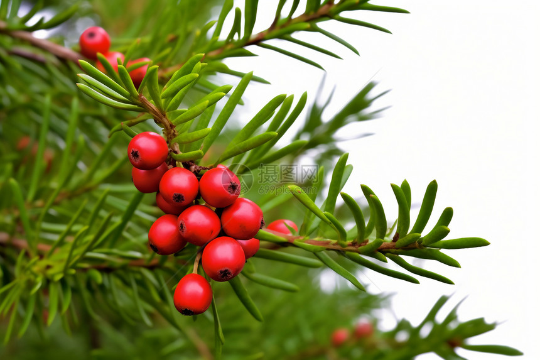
Q1. The green needle leaf located at x=226, y=111 — real length, in metres? Use a full sentence.
A1. The length of the green needle leaf located at x=226, y=111 is about 0.02 m.

